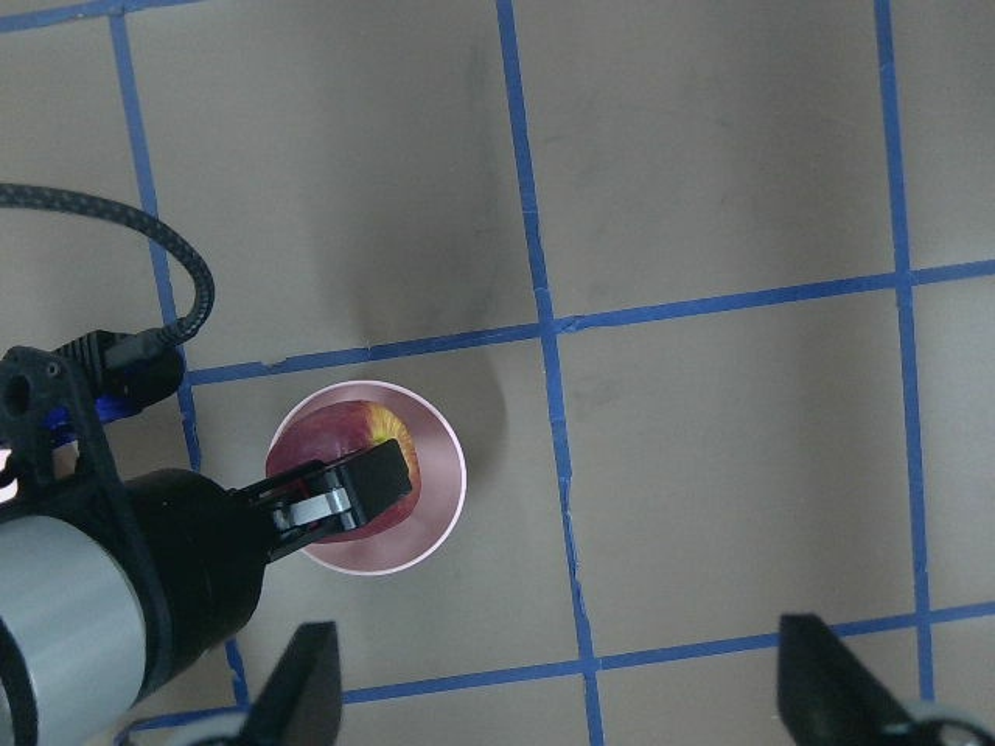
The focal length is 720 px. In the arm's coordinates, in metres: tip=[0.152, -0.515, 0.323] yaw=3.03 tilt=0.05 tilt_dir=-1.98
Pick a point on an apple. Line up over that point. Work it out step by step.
Apple: pixel (344, 428)
Where the gripper would land: (517, 433)
Offset right in the picture ~ -0.098 m
Offset up in the picture ~ 0.015 m
Picture right, in the arm's axes = (cos(yaw), sin(yaw)) = (cos(3.03), sin(3.03)) = (-0.994, 0.111)
Picture up, in the arm's axes = (-sin(yaw), cos(yaw)) = (-0.111, -0.994)
Move = offset right * picture right + offset up * picture up = -0.098 * (-0.994, 0.111) + 0.015 * (-0.111, -0.994) = (0.096, -0.026) m
New position = tip + move = (0.152, -0.515) + (0.096, -0.026) = (0.248, -0.541) m
Length of the move = sqrt(0.096**2 + (-0.026)**2) = 0.099 m
Lined up already (within 0.02 m)? 0.099 >= 0.02, so no
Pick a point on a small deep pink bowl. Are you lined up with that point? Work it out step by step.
Small deep pink bowl: pixel (398, 547)
Where the gripper would land: (517, 433)
Offset right in the picture ~ -0.074 m
Offset up in the picture ~ -0.064 m
Picture right, in the arm's axes = (cos(yaw), sin(yaw)) = (cos(3.03), sin(3.03)) = (-0.994, 0.111)
Picture up, in the arm's axes = (-sin(yaw), cos(yaw)) = (-0.111, -0.994)
Move = offset right * picture right + offset up * picture up = -0.074 * (-0.994, 0.111) + (-0.064) * (-0.111, -0.994) = (0.081, 0.055) m
New position = tip + move = (0.152, -0.515) + (0.081, 0.055) = (0.233, -0.460) m
Length of the move = sqrt(0.081**2 + 0.055**2) = 0.098 m
Lined up (within 0.02 m)? 0.098 >= 0.02, so no
